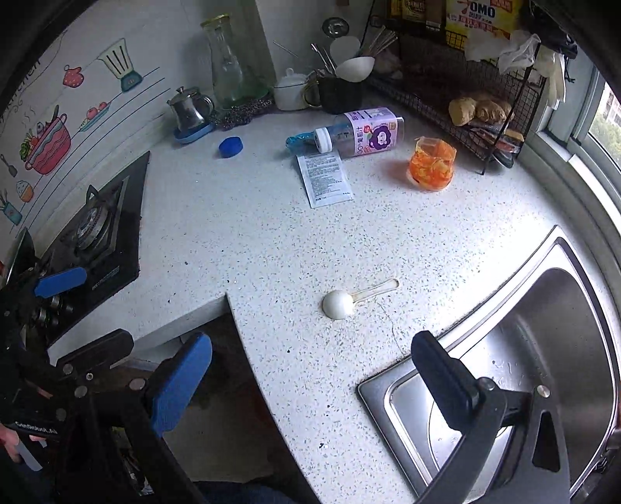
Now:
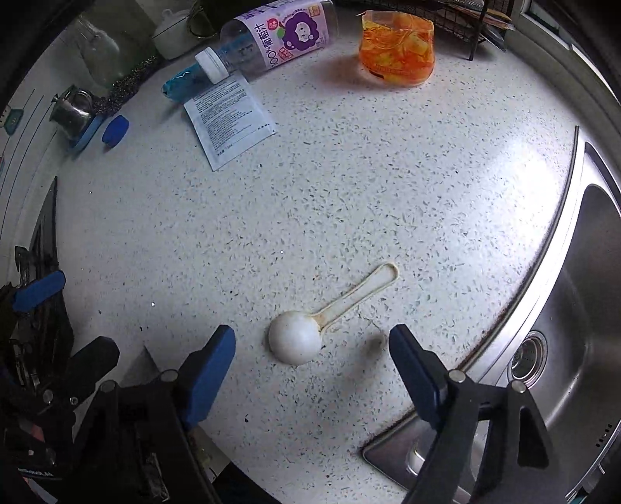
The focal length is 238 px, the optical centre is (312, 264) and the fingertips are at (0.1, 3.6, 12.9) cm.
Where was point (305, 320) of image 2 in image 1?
[347, 296]
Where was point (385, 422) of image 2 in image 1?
[376, 368]
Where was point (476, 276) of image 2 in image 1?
[442, 298]
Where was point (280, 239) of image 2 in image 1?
[343, 255]
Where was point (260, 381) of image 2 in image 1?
[309, 325]
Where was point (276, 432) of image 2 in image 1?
[306, 362]
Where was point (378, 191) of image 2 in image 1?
[399, 244]
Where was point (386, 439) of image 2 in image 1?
[375, 379]
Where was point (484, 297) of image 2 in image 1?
[445, 310]
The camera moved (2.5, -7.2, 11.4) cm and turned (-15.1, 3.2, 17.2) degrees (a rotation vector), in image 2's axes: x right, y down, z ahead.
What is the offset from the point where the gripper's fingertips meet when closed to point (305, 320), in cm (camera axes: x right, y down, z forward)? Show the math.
Same point in image 1: (347, 296)
Lens distortion: small
Without the rotation = (347, 296) rotated by (15.1, -3.2, -17.2) degrees = (332, 224)
Disparity in y = 224 - 320 = -96 px
Pixels from centre = 224 - 264 = -40 px
Depth = (focal length · move down - pixels from centre · move ahead) / disparity = (238 · (-7.2) - (-40) · 11.4) / (-96) = (-1713.6 - (-456)) / (-96) = -1257.6 / (-96) = 13.1 cm
Right of the camera = (x - centre x) · depth / focal length = (305 - 312) · 13.1 / 238 = -0.4 cm
Down from the camera = (y - centre y) · depth / focal length = (320 - 264) · 13.1 / 238 = 3.1 cm
Offset = (right, down, depth) - fingertips = (-0.4, 3.1, 13.1) - (0.1, 3.6, 12.9) = (-0.5, -0.5, 0.2) cm
Between the fingers? yes
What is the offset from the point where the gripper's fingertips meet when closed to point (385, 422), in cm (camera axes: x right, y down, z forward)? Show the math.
Same point in image 1: (376, 368)
Lens distortion: too large to triangulate
Depth by eye ≈ 11.5 cm
Right of the camera ≈ 4.4 cm
Down from the camera ≈ 9.6 cm
Offset = (right, down, depth) - fingertips = (4.4, 9.6, 11.5) - (0.1, 3.6, 12.9) = (4.3, 6.0, -1.4) cm
Between the fingers? no
